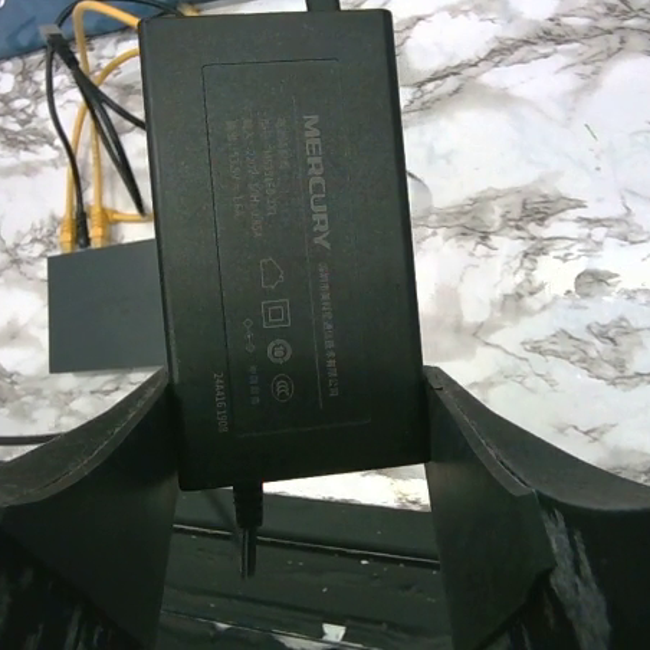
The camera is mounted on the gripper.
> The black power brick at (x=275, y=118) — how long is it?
10.1 cm
